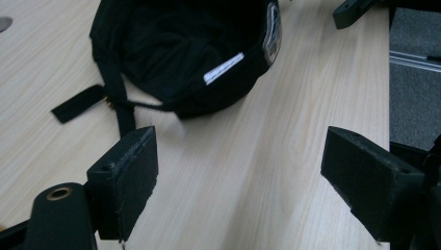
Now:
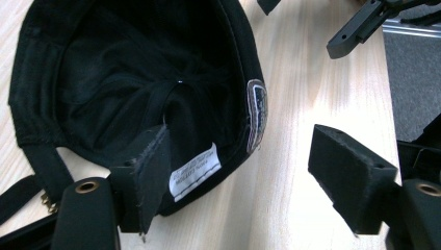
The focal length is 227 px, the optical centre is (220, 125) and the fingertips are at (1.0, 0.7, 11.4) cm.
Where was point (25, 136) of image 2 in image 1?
[99, 55]
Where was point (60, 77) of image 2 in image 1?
[124, 30]
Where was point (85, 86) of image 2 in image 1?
[140, 41]
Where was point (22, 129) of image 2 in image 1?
[97, 50]
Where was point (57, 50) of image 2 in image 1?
[125, 11]
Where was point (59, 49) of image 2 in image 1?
[127, 10]
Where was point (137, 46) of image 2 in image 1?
[184, 15]
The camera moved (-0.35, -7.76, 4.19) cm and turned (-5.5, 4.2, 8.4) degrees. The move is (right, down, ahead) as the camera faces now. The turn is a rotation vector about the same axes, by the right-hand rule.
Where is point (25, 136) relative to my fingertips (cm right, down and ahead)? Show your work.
Same point in image 1: (99, 55)
Lens distortion: small
Without the rotation = (99, 55) rotated by (5.5, -4.2, -8.4) degrees = (61, 48)
Disparity in y = 48 − 136 = -88 px
Pixels from centre = 48 − 125 = -77 px
Depth = (focal length × move down − pixels from centre × move ahead) ÷ disparity = (227 × (-7.76) − (-77) × 4.19) ÷ (-88) = (-1761.52 − (-322.63)) ÷ (-88) = -1438.89 ÷ (-88) = 16.4 cm
Right of the camera ≈ -14.3 cm
Down from the camera ≈ 0.9 cm
Offset = (right, down, depth) − fingertips = (-14.3, 0.9, 16.4) − (1.0, 0.7, 11.4) = (-15.3, 0.2, 5.0) cm
Between the fingers? no
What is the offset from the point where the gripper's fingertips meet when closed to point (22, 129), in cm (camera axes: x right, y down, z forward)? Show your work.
Same point in image 1: (97, 50)
Lens distortion: small
Without the rotation = (97, 50) rotated by (5.5, -4.2, -8.4) degrees = (57, 43)
Disparity in y = 43 − 129 = -86 px
Pixels from centre = 43 − 125 = -82 px
Depth = (focal length × move down − pixels from centre × move ahead) ÷ disparity = (227 × (-7.76) − (-82) × 4.19) ÷ (-86) = (-1761.52 − (-343.58)) ÷ (-86) = -1417.94 ÷ (-86) = 16.5 cm
Right of the camera ≈ -14.6 cm
Down from the camera ≈ 0.3 cm
Offset = (right, down, depth) − fingertips = (-14.6, 0.3, 16.5) − (1.0, 0.7, 11.4) = (-15.6, -0.4, 5.1) cm
Between the fingers? no
